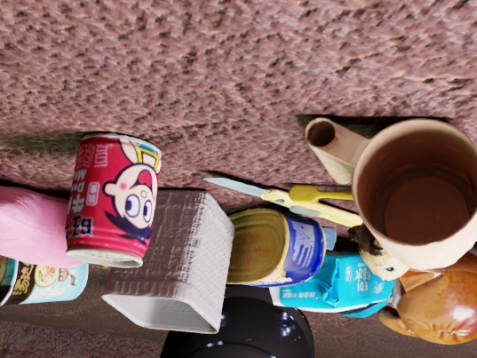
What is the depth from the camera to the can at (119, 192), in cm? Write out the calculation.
Edges: (123, 134), (103, 266)
Actual size across the view ≈ 10.5 cm
Size in pixels = √((123 − 103)² + (266 − 134)²) = 134 px
Focal length ≈ 820 px
Distance = focal length × actual size ÷ size in pixels = 820 × 10.5 ÷ 134 = 64.3 cm
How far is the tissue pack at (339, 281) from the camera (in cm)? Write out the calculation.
Edges: (269, 287), (387, 303)
Actual size across the view ≈ 13.1 cm
Size in pixels = √((387 − 269)² + (303 − 287)²) = 119 px
Distance = focal length × actual size ÷ size in pixels = 820 × 13.1 ÷ 119 = 90.3 cm
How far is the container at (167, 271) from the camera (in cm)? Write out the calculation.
Edges: (168, 189), (168, 331)
Actual size across the view ≈ 13.5 cm
Size in pixels = 331 − 189 = 142 px
Distance = focal length × actual size ÷ size in pixels = 820 × 13.5 ÷ 142 = 78.0 cm
